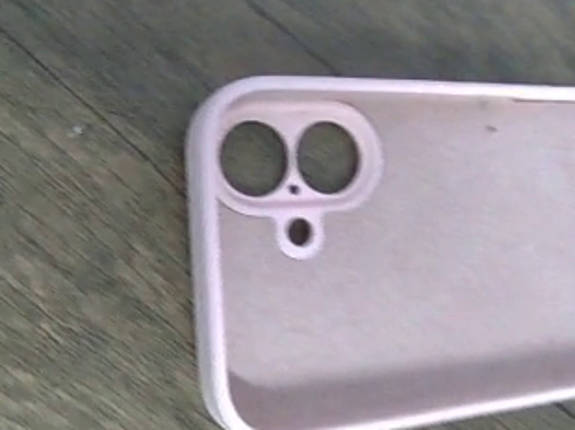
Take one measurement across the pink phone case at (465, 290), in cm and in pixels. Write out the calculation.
Physical size ≈ 7.6 cm
Edge pixels: (456, 84), (471, 414)
Apparent size = √((471 − 456)² + (414 − 84)²) = 330 px
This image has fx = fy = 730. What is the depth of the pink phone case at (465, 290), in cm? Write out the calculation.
Distance = focal length × physical size ÷ apparent size = 730 × 7.6 ÷ 330 = 16.8 cm
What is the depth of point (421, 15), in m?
0.178
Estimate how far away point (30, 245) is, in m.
0.142
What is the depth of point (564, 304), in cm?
18.5
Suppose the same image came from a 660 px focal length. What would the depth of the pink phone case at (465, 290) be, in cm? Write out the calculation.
Distance = focal length × physical size ÷ apparent size = 660 × 7.6 ÷ 330 = 15.2 cm
